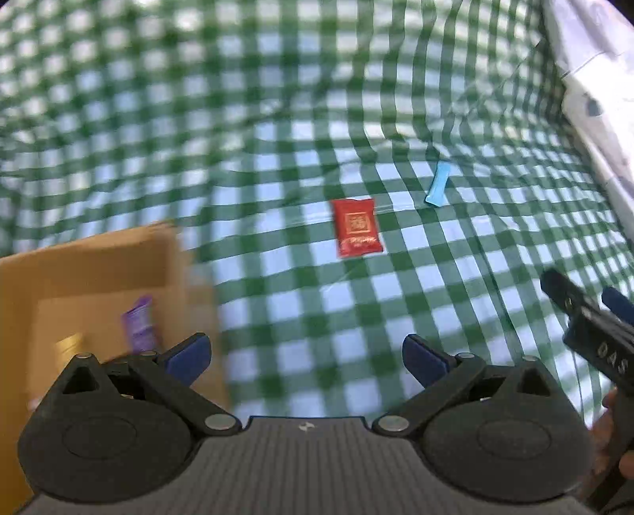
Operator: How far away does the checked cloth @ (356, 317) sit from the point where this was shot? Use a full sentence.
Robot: The depth of the checked cloth @ (356, 317) is 32.9 centimetres.
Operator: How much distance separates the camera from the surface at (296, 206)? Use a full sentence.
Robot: The distance from the camera to the surface at (296, 206) is 39.5 centimetres.
